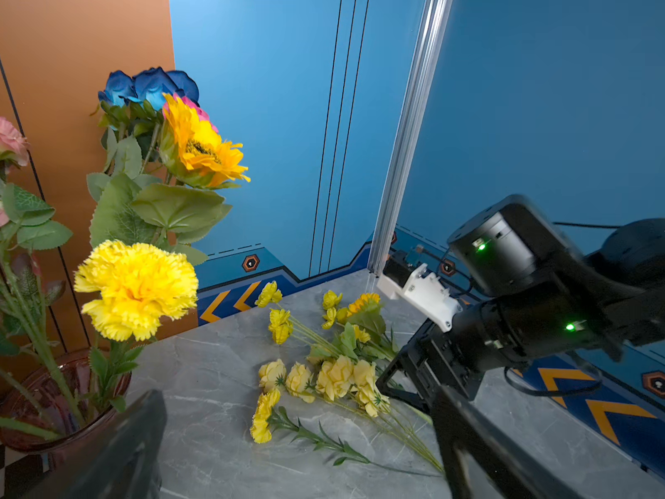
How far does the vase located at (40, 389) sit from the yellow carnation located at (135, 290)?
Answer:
202 mm
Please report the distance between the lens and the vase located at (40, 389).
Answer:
236 mm
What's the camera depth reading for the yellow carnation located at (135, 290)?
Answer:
159 mm
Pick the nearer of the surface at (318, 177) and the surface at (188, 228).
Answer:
The surface at (188, 228)
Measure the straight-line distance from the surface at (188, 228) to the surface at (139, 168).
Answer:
98 mm
